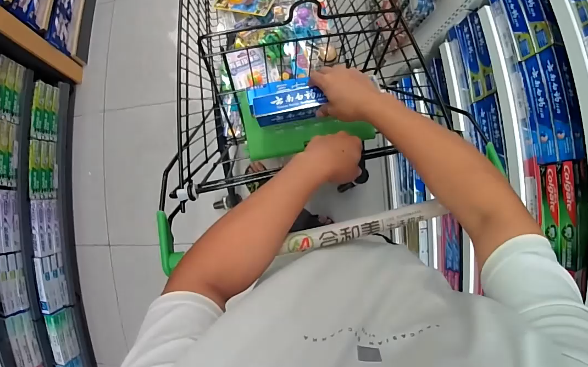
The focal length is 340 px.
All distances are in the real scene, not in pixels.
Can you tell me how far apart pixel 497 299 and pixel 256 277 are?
26.3 cm

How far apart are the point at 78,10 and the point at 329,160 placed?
59.44 inches

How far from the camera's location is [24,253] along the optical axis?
0.968 m

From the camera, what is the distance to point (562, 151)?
18.98 inches

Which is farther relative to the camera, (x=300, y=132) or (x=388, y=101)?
(x=300, y=132)

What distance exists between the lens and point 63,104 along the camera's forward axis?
121.7 cm

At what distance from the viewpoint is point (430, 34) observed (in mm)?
904

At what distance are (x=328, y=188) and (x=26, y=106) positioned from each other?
1266 mm

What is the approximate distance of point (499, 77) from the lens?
0.622m

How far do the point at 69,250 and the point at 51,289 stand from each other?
21.5cm

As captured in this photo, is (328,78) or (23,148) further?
(23,148)

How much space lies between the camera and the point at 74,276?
1.257 metres

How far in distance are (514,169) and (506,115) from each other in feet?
0.392

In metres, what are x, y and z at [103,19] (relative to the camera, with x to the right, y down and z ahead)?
(-0.957, -0.813, 1.343)

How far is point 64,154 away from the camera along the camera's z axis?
1.226 meters

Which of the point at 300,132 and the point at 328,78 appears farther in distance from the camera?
the point at 300,132

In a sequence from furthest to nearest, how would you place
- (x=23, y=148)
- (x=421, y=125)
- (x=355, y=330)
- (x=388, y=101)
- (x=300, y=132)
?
(x=23, y=148) → (x=300, y=132) → (x=388, y=101) → (x=421, y=125) → (x=355, y=330)

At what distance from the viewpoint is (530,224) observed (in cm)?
27.9

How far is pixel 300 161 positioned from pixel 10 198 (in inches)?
45.84

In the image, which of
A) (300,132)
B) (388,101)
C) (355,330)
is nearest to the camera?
(355,330)

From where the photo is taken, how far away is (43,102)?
107.4cm

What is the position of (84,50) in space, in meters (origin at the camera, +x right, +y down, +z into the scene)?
(-1.003, -0.627, 1.291)

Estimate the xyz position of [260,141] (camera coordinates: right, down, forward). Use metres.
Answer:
(-0.064, -0.081, 0.646)
